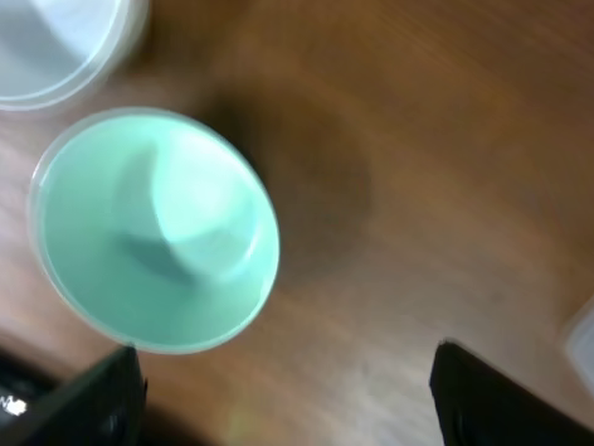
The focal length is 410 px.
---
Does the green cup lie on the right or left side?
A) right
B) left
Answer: B) left
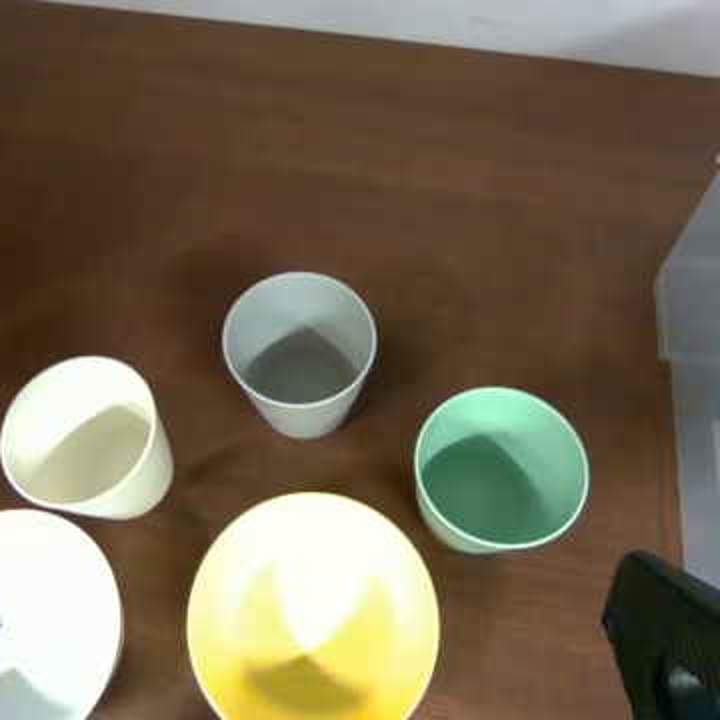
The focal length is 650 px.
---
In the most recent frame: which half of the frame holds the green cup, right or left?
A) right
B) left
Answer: A) right
